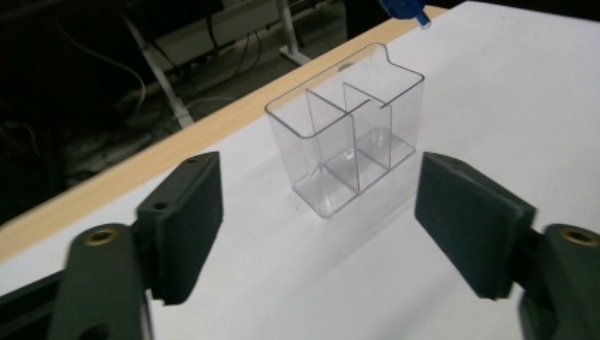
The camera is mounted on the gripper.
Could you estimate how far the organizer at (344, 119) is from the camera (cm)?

Maybe 22.0 cm.

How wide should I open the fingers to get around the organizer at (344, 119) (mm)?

Looks like 135 mm.

